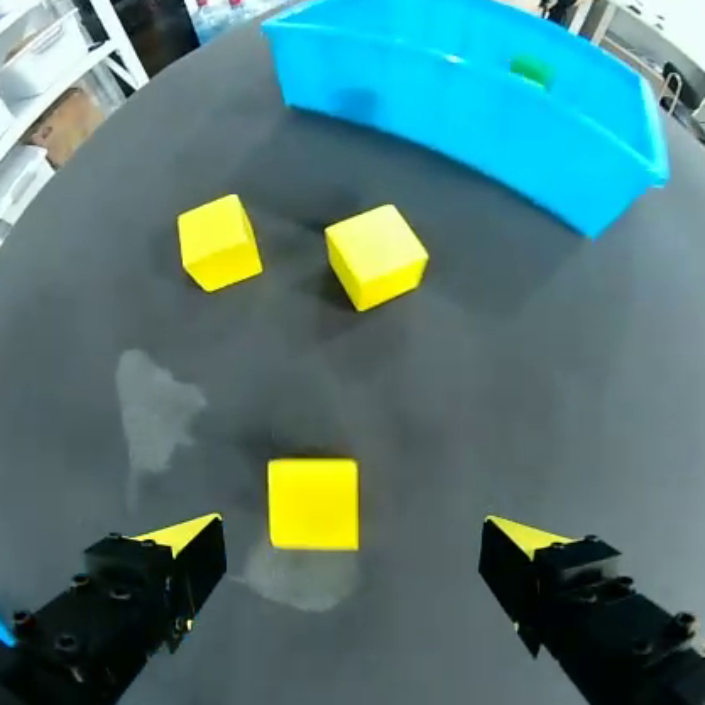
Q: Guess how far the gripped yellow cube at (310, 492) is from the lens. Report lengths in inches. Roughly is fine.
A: around 5 in
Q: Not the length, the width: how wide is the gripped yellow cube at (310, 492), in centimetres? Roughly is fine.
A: around 3 cm
